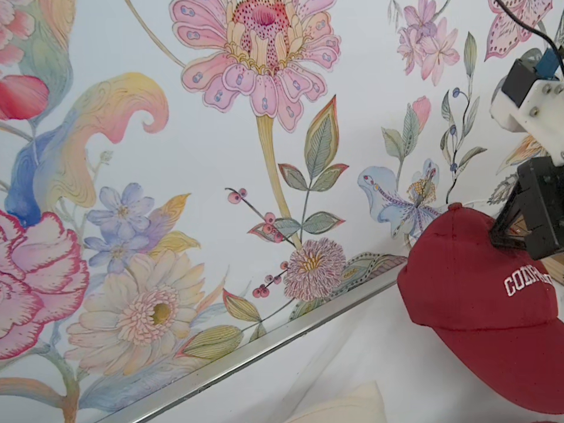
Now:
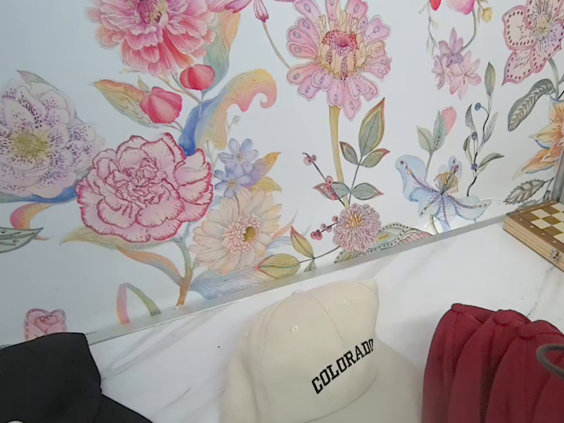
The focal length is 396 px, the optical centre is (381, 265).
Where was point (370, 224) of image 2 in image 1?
[331, 262]
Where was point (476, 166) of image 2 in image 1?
[456, 166]
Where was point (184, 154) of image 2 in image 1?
[22, 224]
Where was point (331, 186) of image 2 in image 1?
[273, 225]
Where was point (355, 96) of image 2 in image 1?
[294, 97]
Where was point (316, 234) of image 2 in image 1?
[260, 291]
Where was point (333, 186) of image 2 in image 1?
[276, 224]
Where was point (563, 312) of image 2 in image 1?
out of view
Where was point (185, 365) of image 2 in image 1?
out of view
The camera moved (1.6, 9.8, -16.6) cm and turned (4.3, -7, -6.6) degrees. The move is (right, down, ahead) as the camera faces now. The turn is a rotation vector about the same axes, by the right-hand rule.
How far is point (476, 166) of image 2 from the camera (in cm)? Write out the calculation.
Match in image 1: (456, 166)
Lens distortion: small, but non-square pixels can throw off triangulation
Depth: about 74.0 cm
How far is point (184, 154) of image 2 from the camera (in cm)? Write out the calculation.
Match in image 1: (22, 224)
Lens distortion: small, but non-square pixels can throw off triangulation
Depth: about 50.5 cm
